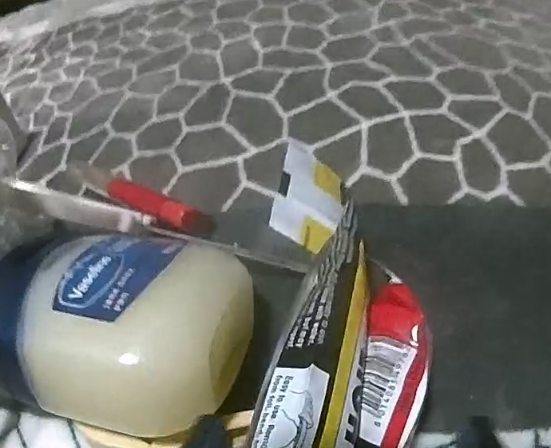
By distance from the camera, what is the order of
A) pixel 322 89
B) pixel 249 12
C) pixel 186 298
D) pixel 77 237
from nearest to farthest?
pixel 186 298
pixel 77 237
pixel 322 89
pixel 249 12

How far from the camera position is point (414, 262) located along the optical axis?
174 millimetres

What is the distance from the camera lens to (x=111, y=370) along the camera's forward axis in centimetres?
11.7

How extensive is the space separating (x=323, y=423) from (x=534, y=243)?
0.117m

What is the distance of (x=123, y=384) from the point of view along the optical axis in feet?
0.386

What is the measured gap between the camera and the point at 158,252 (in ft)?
0.471

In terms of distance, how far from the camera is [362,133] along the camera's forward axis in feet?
0.737

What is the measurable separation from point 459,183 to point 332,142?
6.1 cm

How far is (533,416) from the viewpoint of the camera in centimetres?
12.9

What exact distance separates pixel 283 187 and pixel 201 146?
0.067 metres

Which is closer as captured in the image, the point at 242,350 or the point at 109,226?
the point at 242,350

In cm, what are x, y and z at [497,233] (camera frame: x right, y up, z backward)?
(8.5, -0.2, -17.6)

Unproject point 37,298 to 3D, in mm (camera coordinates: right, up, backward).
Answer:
(-68, -19, -127)

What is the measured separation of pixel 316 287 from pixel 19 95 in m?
0.305

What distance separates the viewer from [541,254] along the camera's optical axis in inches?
6.57

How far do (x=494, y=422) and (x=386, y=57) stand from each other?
0.206 meters

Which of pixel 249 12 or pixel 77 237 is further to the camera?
pixel 249 12

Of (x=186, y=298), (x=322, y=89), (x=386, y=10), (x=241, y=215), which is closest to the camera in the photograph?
(x=186, y=298)

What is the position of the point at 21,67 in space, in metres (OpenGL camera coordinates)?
(-0.217, 0.137, -0.363)

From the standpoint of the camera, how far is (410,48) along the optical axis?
27.0 cm

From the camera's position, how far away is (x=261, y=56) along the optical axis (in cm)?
28.6

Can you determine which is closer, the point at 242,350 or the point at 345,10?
the point at 242,350

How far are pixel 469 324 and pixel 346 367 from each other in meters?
0.060
